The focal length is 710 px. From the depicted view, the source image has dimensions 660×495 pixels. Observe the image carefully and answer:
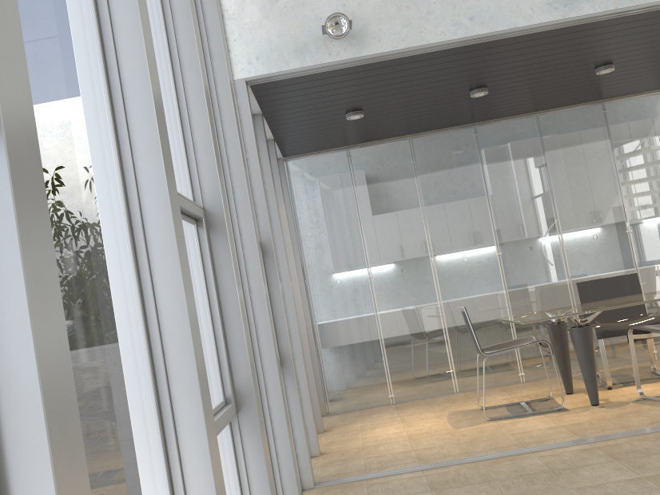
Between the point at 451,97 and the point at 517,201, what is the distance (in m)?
1.71

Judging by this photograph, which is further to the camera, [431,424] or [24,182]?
[431,424]

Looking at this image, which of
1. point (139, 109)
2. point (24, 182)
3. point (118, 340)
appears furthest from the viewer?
point (139, 109)

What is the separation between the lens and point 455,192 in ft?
24.2

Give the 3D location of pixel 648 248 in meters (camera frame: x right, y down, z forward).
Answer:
(3.23, 0.01, 7.26)

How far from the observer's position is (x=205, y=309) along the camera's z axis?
265 cm

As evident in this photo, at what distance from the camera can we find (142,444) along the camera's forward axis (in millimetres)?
1647

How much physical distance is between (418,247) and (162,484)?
5791 millimetres

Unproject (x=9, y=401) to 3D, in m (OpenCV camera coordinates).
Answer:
(-0.42, 0.20, 0.92)

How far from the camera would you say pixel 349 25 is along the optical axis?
4.48 meters

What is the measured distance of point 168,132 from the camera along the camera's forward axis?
8.38 ft

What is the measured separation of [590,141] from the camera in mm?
7350

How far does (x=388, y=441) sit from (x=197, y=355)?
12.8 feet

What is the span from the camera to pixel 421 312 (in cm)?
730

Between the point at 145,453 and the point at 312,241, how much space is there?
5755 mm

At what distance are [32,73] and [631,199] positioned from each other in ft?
22.8

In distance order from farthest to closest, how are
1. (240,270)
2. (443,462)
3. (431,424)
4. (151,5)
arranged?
1. (431,424)
2. (443,462)
3. (240,270)
4. (151,5)

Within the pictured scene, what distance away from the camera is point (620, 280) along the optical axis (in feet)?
21.9

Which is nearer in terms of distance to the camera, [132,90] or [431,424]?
[132,90]

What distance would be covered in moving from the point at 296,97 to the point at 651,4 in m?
2.46

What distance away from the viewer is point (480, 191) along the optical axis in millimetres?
7332

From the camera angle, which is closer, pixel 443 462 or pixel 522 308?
pixel 443 462

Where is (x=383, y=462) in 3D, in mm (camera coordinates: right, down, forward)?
(370, 1478, 4857)
